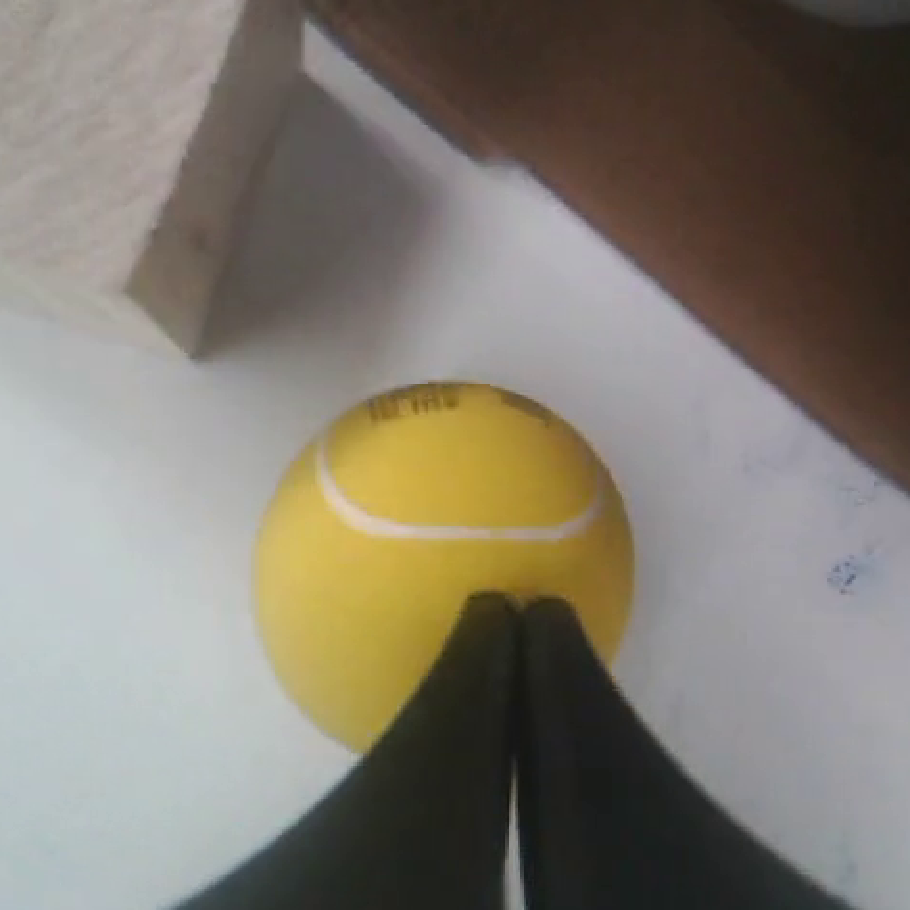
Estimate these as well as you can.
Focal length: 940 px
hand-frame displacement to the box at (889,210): right 7.3 centimeters / up 4.6 centimeters / forward 8.4 centimeters
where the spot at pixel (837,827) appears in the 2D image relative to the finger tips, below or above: below
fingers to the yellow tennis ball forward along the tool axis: 1.0 centimeters
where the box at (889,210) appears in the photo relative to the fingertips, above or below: above
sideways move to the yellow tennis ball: left 0.9 centimeters
